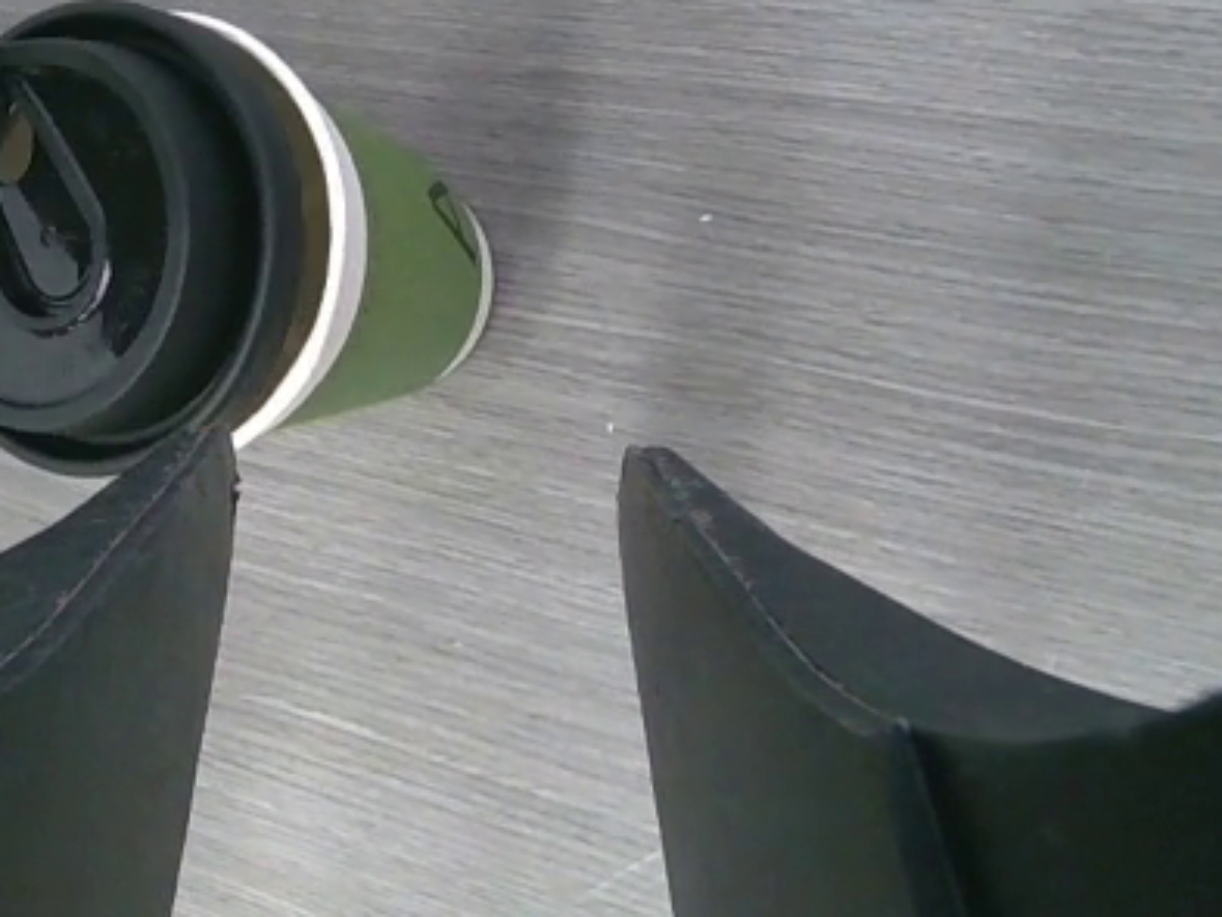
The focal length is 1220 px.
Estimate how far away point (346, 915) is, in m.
0.327
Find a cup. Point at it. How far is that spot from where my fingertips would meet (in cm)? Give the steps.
Where the fingertips would meet: pixel (420, 472), depth ≈ 14.9 cm
Cup: pixel (206, 250), depth ≈ 20.5 cm
Forward = object depth - fingertip depth = 20.5 - 14.9 = 5.6 cm
Right of the fingertips ≈ -3.7 cm
Down from the fingertips ≈ -3.1 cm
Total distance = √(forward² + right² + down²) = √(5.6² + (-3.7)² + (-3.1)²) = 7.4 cm
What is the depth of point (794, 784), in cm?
7.7
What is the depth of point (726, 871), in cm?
9.4
